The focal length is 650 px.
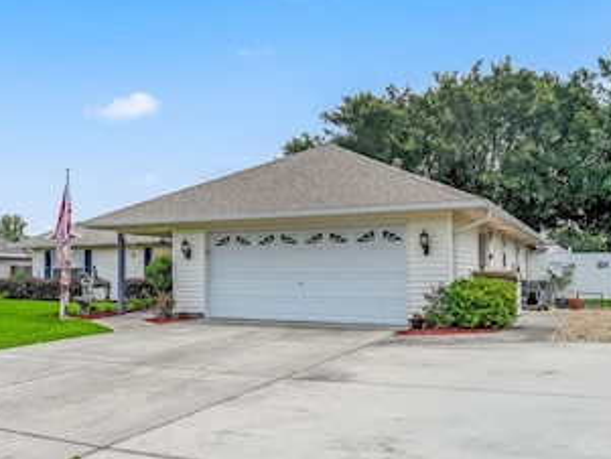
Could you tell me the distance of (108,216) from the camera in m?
15.8

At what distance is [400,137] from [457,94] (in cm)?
287

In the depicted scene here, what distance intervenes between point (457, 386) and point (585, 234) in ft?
69.9

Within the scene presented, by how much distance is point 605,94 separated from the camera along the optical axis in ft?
86.7

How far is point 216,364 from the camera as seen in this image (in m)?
8.79

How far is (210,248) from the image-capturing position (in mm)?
15506

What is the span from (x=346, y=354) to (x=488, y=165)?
2010 centimetres

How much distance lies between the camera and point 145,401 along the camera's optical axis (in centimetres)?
647

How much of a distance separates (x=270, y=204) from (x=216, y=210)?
4.46ft

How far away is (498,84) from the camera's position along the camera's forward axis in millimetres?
28350

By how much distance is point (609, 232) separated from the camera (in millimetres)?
28023

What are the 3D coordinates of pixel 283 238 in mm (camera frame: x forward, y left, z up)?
(14692, 559, -236)

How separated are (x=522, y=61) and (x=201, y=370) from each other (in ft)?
80.8

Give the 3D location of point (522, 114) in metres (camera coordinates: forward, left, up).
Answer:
(27.51, -8.59, 4.53)

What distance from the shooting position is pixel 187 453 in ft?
15.3

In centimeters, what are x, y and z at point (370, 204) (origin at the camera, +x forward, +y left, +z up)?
(1320, -124, 47)

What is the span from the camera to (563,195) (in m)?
26.6
